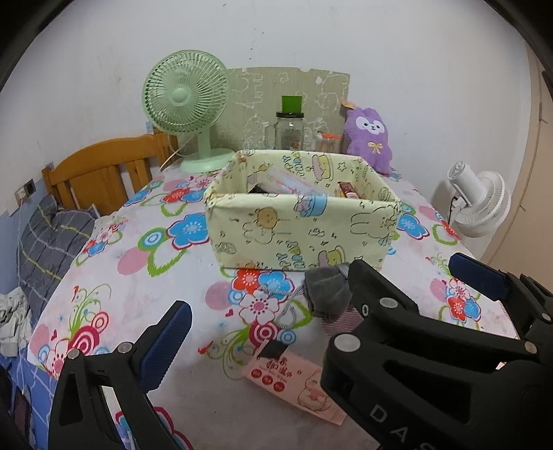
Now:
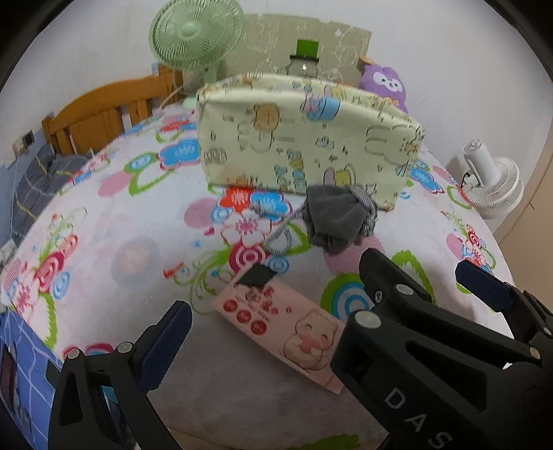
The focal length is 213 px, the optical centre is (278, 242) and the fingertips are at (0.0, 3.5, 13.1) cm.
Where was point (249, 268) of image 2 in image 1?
[266, 343]
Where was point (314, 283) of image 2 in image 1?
[316, 348]
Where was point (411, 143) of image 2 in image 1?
[390, 219]
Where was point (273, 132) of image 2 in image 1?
[273, 228]
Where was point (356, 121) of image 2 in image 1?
[342, 211]
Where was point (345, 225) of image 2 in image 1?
[337, 304]
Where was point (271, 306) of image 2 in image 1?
[286, 371]
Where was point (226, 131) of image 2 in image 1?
[233, 229]
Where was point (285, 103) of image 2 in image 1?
[281, 206]
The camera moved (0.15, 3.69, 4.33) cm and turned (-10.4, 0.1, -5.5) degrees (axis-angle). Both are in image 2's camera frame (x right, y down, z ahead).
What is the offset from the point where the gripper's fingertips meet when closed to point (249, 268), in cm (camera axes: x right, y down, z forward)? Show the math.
Same point in image 1: (266, 343)
Lens distortion: too large to triangulate
Estimated depth ≈ 13.6 cm
Right of the camera = (x - centre x) * depth / focal length = (249 - 278) * 13.6 / 213 = -1.9 cm
Down from the camera = (y - centre y) * depth / focal length = (268 - 242) * 13.6 / 213 = 1.7 cm
Offset = (right, down, depth) - fingertips = (-1.9, 1.7, 13.6) - (0.0, 3.5, 13.1) = (-1.9, -1.8, 0.5) cm
Between the fingers? maybe
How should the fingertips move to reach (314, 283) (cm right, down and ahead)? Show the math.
Same point in image 1: (316, 348)
Lens distortion: too large to triangulate
Estimated depth ≈ 14.3 cm
Right of the camera = (x - centre x) * depth / focal length = (314 - 278) * 14.3 / 213 = 2.4 cm
Down from the camera = (y - centre y) * depth / focal length = (283 - 242) * 14.3 / 213 = 2.8 cm
Offset = (right, down, depth) - fingertips = (2.4, 2.8, 14.3) - (0.0, 3.5, 13.1) = (2.4, -0.7, 1.2) cm
Between the fingers? maybe
